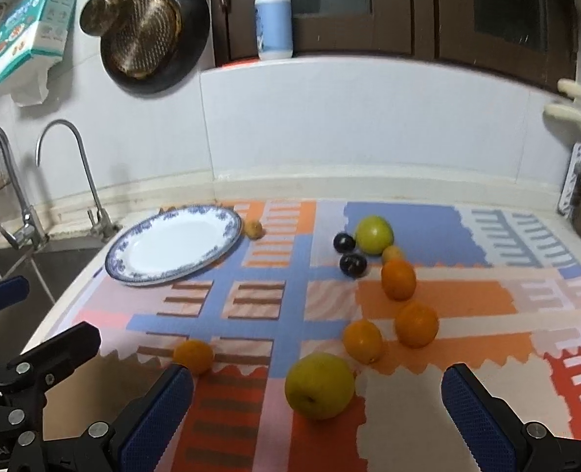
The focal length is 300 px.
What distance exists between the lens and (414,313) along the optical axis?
0.773 feet

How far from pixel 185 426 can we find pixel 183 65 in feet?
1.664

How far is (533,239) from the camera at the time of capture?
374mm

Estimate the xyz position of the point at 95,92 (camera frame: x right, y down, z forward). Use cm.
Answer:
(-40.3, -30.7, 47.4)

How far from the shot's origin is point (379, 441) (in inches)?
6.65

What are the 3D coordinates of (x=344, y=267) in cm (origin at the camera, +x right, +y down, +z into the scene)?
(6.0, 3.5, 33.1)

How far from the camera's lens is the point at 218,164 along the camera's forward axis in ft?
1.777

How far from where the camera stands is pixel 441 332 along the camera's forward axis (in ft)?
0.818

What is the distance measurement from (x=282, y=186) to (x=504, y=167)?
42.6cm

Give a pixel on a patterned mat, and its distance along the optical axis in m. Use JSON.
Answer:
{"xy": [264, 403], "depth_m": 0.207}

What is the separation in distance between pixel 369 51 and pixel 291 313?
18.53 inches

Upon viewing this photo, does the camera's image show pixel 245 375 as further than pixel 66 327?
No

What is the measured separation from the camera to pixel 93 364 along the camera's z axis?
24.6 centimetres

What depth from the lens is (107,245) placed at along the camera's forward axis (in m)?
0.474

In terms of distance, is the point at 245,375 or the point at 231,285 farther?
the point at 231,285

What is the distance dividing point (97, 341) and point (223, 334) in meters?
0.164

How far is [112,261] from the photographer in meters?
0.395

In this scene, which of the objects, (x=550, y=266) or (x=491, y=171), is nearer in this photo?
(x=550, y=266)

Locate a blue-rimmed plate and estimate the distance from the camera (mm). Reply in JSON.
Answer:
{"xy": [176, 244], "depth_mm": 435}
